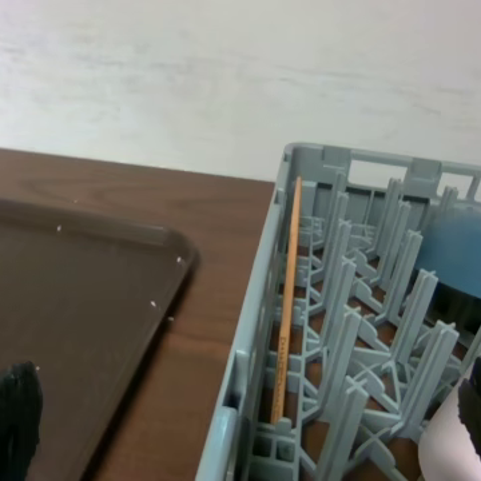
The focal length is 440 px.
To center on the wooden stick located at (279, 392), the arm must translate right.
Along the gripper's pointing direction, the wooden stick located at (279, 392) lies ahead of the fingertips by 14.3 cm.
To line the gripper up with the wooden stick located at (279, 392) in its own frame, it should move 2.2 cm to the right and 13.7 cm down.
